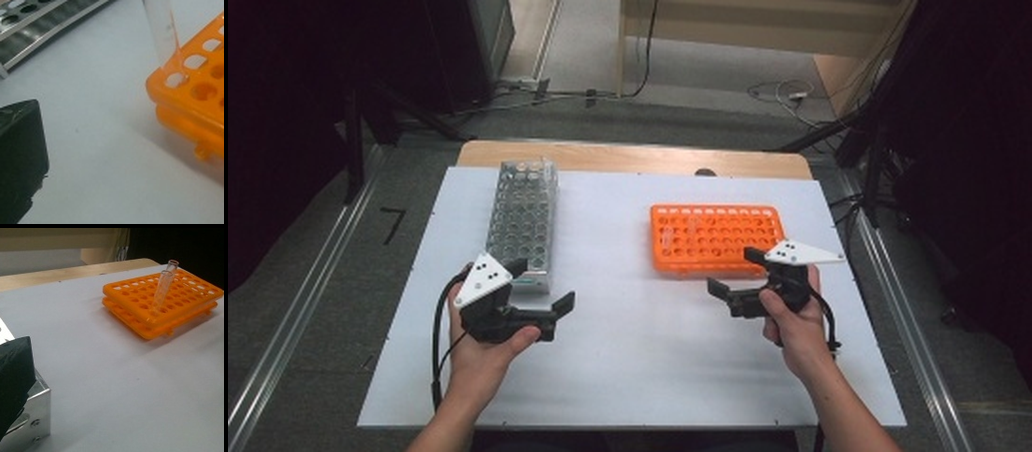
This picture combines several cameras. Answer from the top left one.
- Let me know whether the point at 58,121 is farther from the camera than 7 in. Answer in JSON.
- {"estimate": true}
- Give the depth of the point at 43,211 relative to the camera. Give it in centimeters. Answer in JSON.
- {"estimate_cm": 22.6}
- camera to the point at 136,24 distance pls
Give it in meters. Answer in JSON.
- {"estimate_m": 0.358}
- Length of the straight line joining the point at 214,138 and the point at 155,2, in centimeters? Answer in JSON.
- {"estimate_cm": 9.4}
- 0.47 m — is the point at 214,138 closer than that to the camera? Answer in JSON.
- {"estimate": true}
